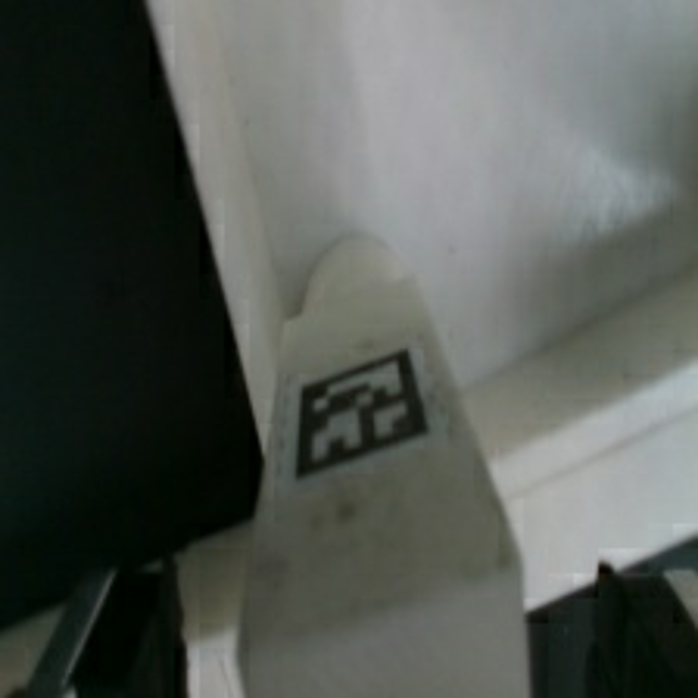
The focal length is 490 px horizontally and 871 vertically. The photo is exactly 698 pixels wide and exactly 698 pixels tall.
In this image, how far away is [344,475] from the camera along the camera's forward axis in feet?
0.225

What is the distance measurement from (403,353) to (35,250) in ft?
0.348

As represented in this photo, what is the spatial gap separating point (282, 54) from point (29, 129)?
66 mm

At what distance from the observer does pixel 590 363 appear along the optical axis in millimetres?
133

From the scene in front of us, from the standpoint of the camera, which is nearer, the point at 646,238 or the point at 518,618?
the point at 518,618

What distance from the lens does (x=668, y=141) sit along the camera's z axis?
0.133m

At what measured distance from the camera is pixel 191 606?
0.459ft

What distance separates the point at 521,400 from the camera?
0.132 m

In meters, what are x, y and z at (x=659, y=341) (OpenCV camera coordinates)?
(0.079, 0.000, 0.128)

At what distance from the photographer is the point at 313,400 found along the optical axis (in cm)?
8.5

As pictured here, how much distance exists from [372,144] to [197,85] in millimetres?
47

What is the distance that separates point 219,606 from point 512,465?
82 mm

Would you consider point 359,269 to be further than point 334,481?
Yes

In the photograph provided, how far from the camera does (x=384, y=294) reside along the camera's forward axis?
4.31 inches

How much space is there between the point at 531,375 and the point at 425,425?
3.01 inches

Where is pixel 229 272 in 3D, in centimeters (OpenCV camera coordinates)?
(-2.8, -0.9, 10.9)

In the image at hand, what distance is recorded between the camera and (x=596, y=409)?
0.120 meters

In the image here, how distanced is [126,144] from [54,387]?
0.153 ft

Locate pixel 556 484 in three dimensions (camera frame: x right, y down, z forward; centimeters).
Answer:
(5.1, 2.0, 12.4)

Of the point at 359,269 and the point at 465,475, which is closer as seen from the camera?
the point at 465,475

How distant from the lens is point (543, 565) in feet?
0.422
